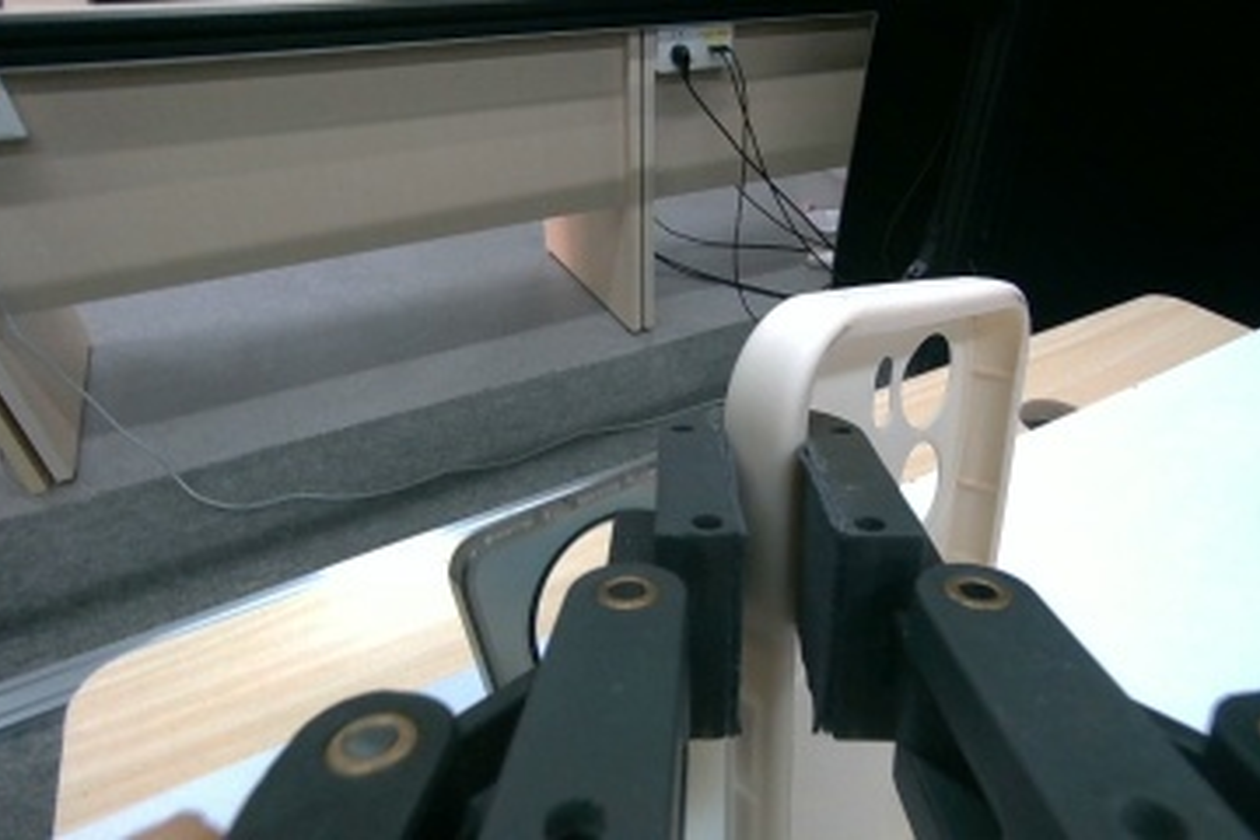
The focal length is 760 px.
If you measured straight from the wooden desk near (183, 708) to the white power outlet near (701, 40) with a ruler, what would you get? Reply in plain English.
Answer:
The distance is about 1483 mm.
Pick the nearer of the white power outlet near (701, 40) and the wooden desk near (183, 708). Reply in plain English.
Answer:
Should be the wooden desk.
